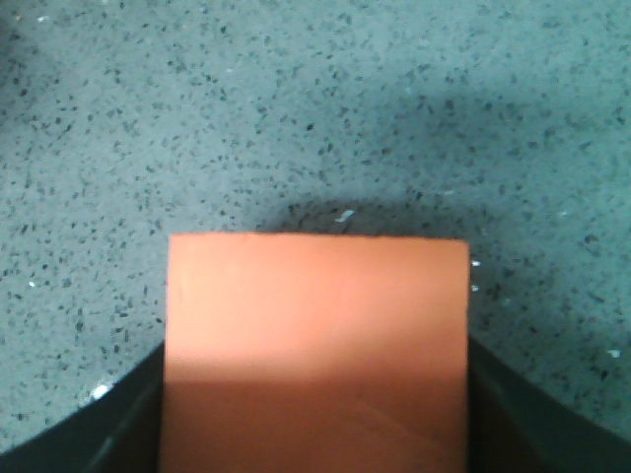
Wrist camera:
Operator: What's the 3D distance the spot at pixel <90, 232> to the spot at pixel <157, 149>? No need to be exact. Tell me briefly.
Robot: roughly 4 centimeters
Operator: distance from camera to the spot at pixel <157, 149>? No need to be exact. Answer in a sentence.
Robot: It's 17 centimeters away.
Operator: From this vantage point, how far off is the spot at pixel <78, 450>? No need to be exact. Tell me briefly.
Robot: About 6 centimeters from the camera.
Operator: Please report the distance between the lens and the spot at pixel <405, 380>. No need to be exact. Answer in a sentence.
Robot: The depth is 8 centimeters.
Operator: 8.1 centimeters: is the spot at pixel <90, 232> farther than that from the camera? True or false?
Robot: True
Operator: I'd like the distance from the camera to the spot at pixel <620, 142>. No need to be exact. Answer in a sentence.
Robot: The camera is 16 centimeters from the spot at pixel <620, 142>.
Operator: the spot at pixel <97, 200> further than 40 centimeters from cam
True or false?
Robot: False
